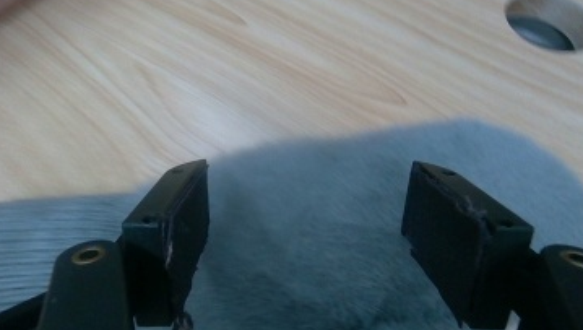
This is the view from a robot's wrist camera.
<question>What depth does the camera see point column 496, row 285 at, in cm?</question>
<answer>Estimated at 7.0 cm.</answer>
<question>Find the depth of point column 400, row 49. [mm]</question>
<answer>It's 195 mm away.</answer>
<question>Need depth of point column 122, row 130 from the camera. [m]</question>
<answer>The depth is 0.162 m.</answer>
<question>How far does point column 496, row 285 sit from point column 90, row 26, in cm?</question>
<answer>Roughly 22.0 cm in a straight line.</answer>
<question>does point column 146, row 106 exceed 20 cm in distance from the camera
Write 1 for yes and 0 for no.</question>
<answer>0</answer>
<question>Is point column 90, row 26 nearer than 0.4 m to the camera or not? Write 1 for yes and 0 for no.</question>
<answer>1</answer>
